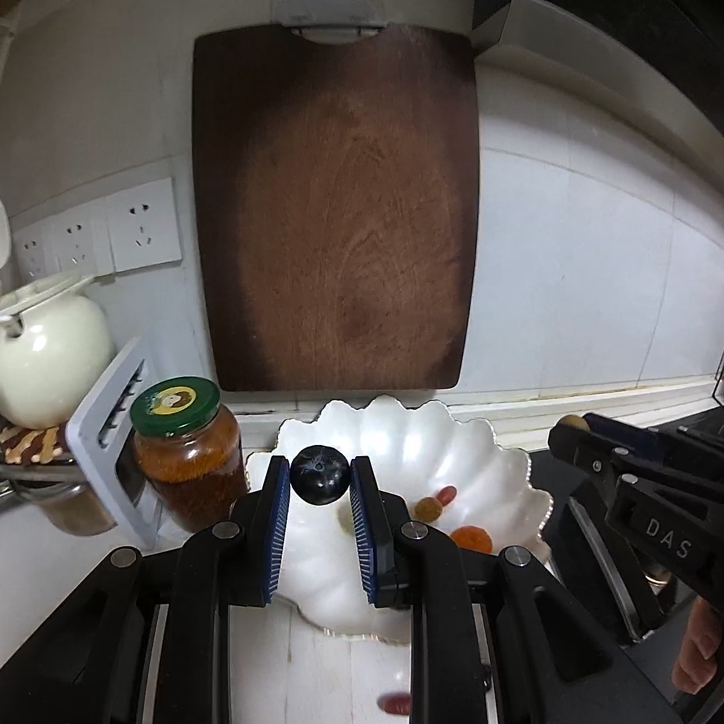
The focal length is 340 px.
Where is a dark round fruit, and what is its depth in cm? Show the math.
Location: (318, 471)
Edge pixels: (319, 445), (319, 504)
Span in pixels = 504 - 445 = 59 px
Physical span ≈ 2.2 cm
Depth = focal length * physical span / span in pixels = 340 * 2.2 / 59 = 12.7 cm
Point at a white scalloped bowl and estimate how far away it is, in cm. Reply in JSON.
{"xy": [420, 451], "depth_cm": 38.5}
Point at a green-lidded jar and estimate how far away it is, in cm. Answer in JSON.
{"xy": [188, 451], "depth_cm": 26.1}
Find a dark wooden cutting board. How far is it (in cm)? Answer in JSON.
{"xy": [337, 159], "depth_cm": 25.7}
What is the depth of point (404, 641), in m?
0.165
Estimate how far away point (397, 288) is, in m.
0.316
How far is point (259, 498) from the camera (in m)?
0.092
